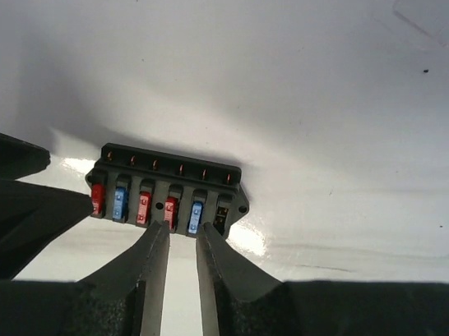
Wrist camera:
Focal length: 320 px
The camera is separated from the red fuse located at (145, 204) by 19 cm.
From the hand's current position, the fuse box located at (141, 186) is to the left.
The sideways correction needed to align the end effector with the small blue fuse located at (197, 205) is 1 cm right.
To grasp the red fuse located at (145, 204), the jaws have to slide left.
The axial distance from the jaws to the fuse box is 4 cm.
